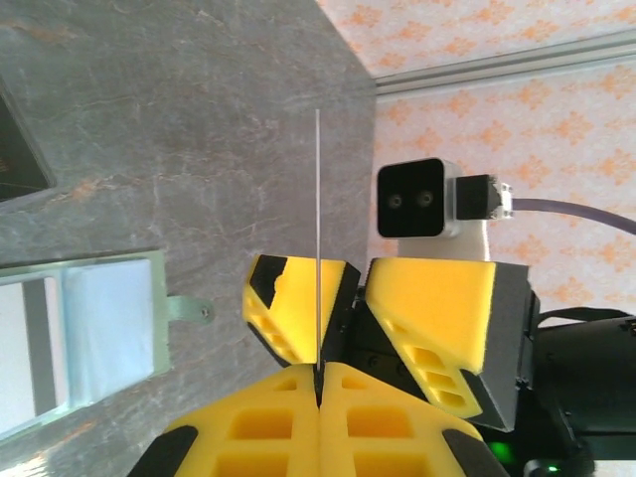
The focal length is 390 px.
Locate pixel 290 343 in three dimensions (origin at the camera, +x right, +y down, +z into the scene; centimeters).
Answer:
(-1.0, 4.5, 16.9)

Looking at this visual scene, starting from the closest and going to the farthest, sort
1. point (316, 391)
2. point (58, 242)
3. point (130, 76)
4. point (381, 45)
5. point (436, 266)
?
1. point (316, 391)
2. point (436, 266)
3. point (58, 242)
4. point (130, 76)
5. point (381, 45)

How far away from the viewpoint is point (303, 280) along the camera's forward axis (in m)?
0.17

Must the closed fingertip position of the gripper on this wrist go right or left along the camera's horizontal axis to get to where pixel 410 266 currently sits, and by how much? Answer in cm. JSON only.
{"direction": "right", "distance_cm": 2.8}

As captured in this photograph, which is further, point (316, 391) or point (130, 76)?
point (130, 76)

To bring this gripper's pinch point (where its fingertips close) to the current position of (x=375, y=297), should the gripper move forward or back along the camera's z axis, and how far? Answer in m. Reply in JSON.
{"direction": "forward", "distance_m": 0.022}

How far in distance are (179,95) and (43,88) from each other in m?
0.12

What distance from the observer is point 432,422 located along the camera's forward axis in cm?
6.4

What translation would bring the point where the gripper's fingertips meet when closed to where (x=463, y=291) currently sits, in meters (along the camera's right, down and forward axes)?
(0.043, -0.019, 0.021)

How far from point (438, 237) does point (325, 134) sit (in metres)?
0.43

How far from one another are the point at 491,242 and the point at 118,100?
63.0cm

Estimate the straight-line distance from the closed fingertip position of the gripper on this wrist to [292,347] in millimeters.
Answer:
78

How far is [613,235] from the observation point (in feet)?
2.02

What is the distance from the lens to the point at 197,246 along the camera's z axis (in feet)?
1.21

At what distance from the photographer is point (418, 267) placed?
118mm

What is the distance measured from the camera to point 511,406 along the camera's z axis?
127 mm

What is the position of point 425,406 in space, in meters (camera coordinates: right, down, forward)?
(0.020, 0.030, 0.070)

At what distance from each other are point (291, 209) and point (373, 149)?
33.1 cm

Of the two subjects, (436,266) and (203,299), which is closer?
(436,266)

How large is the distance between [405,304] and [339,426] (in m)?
0.06

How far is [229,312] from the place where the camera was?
41.0cm

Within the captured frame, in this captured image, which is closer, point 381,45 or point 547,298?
point 547,298

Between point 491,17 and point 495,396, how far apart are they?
0.68 metres

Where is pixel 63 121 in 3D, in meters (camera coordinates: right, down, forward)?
(-0.167, -0.079, 0.259)

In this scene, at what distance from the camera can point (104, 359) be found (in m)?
0.28

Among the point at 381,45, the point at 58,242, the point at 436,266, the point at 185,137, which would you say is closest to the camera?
the point at 436,266

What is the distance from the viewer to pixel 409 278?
0.383 ft
